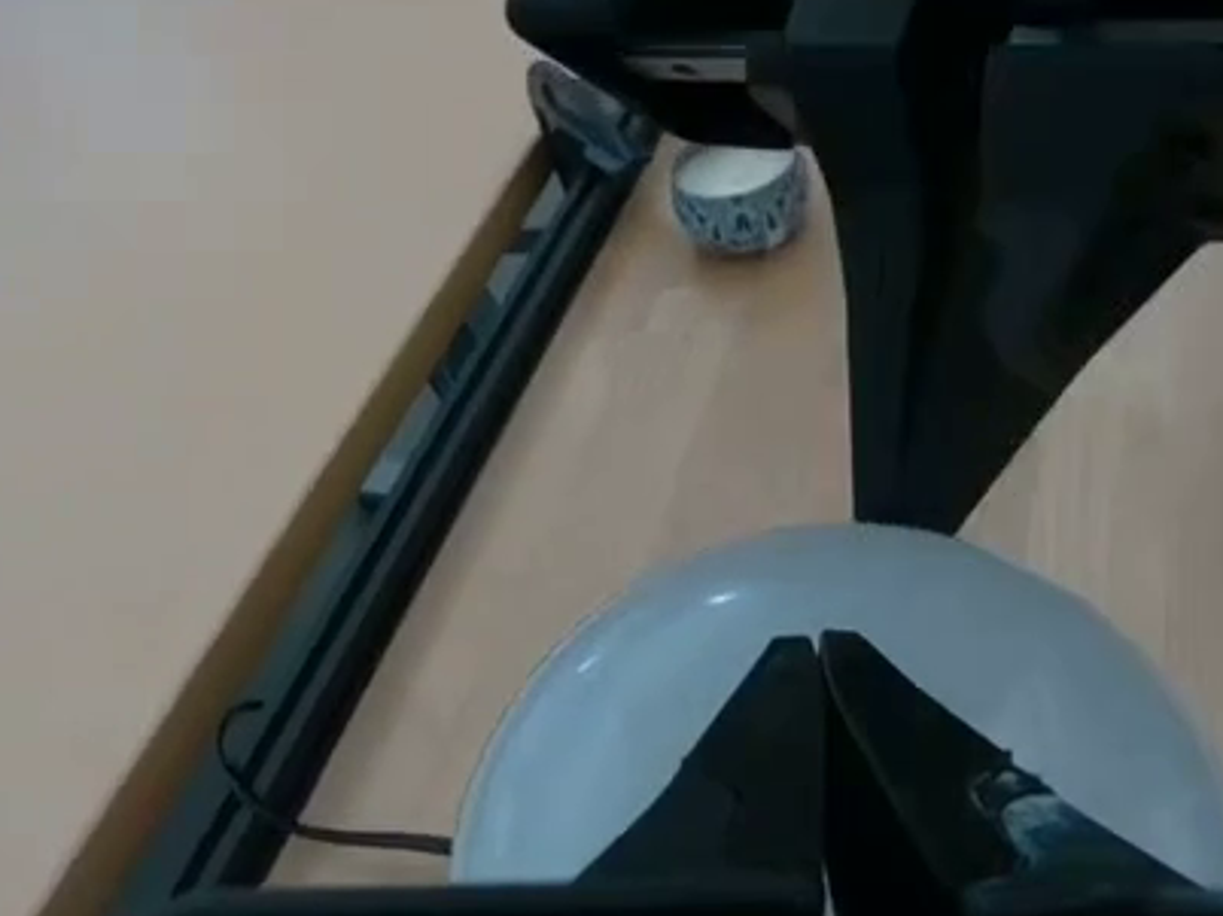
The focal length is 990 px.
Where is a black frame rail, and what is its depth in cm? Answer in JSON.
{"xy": [217, 844], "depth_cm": 30.6}
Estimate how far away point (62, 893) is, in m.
0.29
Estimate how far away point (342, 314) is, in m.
0.42
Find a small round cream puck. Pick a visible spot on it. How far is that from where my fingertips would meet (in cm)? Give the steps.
Where the fingertips would meet: pixel (819, 685), depth ≈ 11.0 cm
Small round cream puck: pixel (737, 184), depth ≈ 41.0 cm
Ahead = object depth - fingertip depth = 41.0 - 11.0 = 30.0 cm
Right of the fingertips ≈ -0.6 cm
Down from the fingertips ≈ -15.6 cm
Total distance = sqrt(ahead^2 + right^2 + down^2) = sqrt(30.0^2 + (-0.6)^2 + (-15.6)^2) = 33.8 cm
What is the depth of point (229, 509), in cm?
36.2
